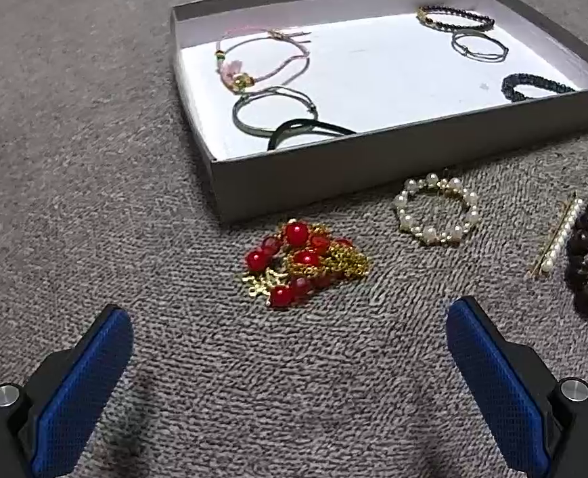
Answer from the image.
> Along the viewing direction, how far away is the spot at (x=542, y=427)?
About 6.4 cm
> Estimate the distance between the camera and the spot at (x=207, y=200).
About 19.4 cm
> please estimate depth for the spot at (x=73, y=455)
About 7.2 cm
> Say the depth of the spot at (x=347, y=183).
About 18.0 cm
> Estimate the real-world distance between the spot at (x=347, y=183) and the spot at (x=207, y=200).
About 6.6 cm
